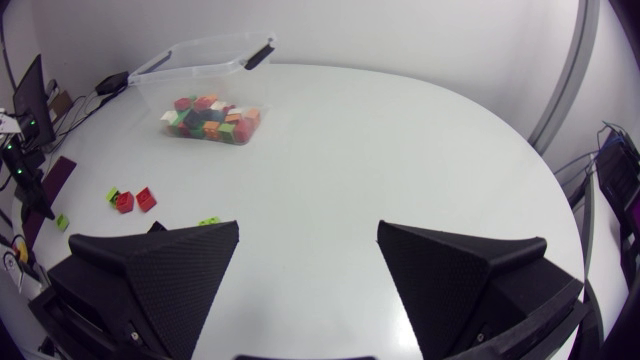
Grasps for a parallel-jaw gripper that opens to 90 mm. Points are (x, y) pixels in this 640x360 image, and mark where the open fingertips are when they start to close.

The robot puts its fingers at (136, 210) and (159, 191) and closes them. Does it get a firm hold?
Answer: Yes

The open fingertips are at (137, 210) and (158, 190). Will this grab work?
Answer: Yes

